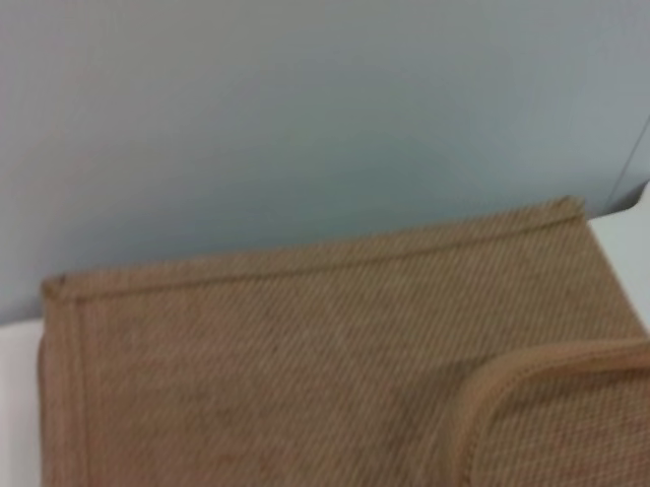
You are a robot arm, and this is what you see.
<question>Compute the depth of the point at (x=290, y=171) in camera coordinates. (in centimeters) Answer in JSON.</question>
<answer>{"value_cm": 32.0}</answer>
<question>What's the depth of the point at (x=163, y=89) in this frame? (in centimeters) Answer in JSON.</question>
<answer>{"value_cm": 26.5}</answer>
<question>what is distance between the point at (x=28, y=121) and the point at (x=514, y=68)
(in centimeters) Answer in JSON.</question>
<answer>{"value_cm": 23.4}</answer>
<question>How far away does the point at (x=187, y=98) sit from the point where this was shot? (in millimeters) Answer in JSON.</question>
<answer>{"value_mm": 272}</answer>
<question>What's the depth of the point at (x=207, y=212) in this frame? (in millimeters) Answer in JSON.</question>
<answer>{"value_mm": 320}</answer>
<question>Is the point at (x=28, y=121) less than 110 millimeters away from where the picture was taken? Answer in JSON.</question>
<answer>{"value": false}</answer>
